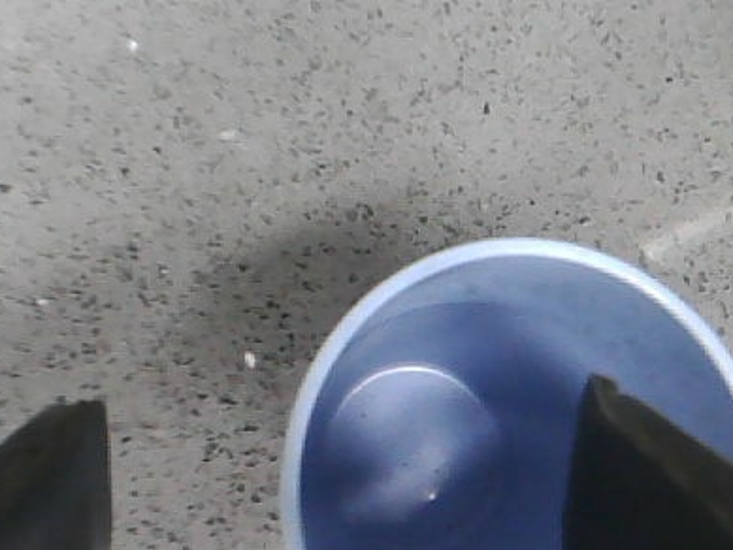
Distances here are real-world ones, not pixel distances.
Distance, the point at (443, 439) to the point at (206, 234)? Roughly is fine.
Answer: 0.08 m.
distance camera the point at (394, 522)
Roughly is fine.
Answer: 0.24 m.
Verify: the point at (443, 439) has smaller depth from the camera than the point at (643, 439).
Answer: No.
